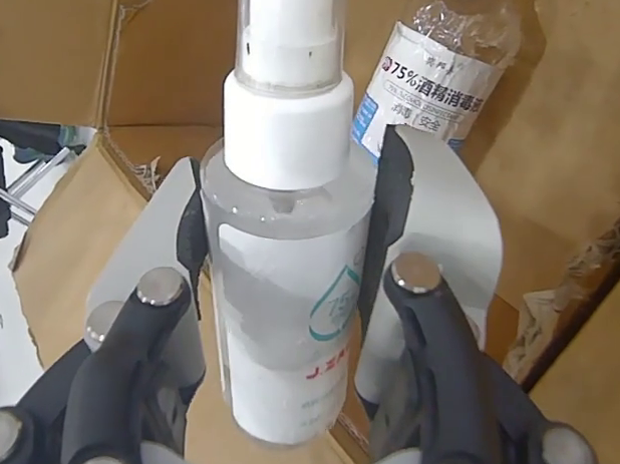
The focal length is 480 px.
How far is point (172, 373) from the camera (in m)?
0.083
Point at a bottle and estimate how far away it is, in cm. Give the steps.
Pixel: (289, 182)
Endpoints: (200, 171), (372, 191)
Span in the image = sqrt((372 - 200)**2 + (191 - 171)**2) = 173 px
True span ~ 3.6 cm
Depth = focal length * true span / span in the image = 480 * 3.6 / 173 = 10.0 cm
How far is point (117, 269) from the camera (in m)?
0.095
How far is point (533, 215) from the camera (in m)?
0.269
